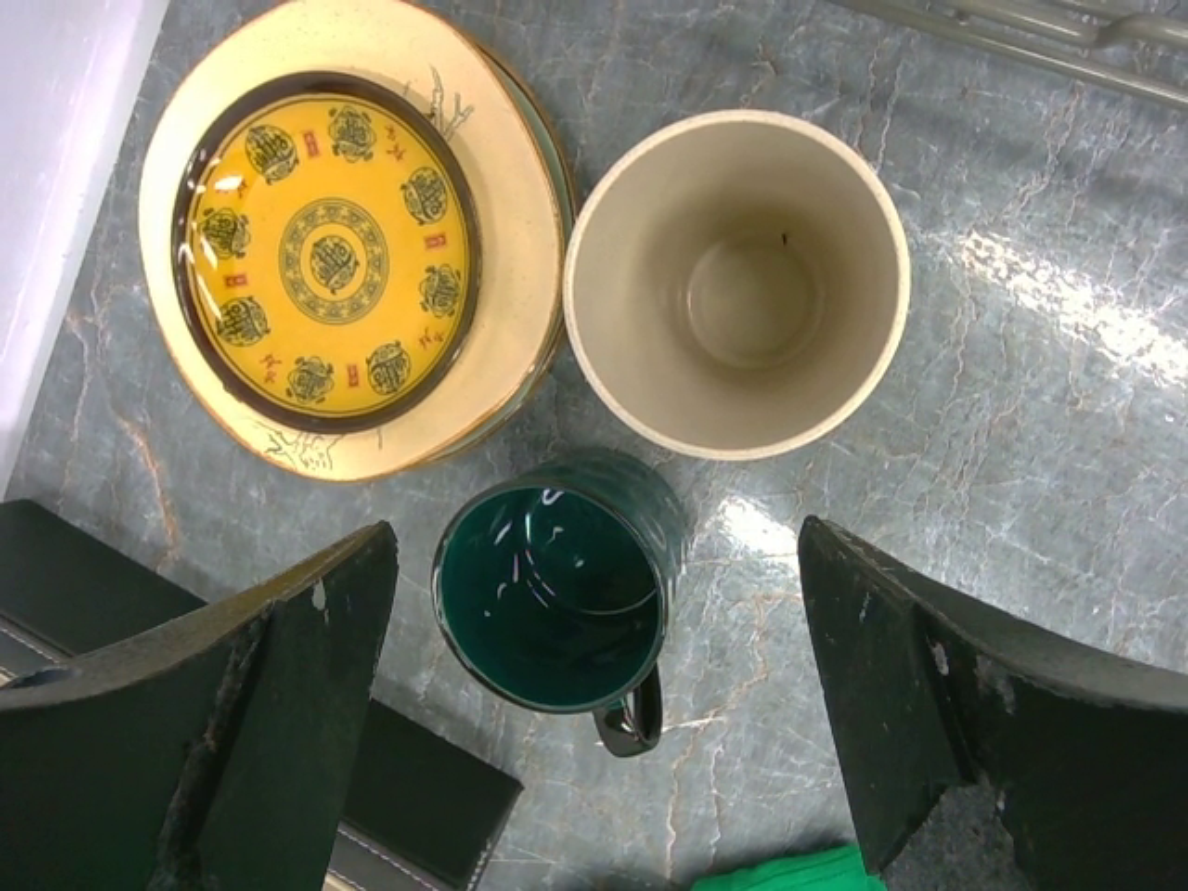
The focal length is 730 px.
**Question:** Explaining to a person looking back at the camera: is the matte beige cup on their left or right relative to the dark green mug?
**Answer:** left

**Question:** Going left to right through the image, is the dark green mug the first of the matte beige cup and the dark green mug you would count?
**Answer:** yes

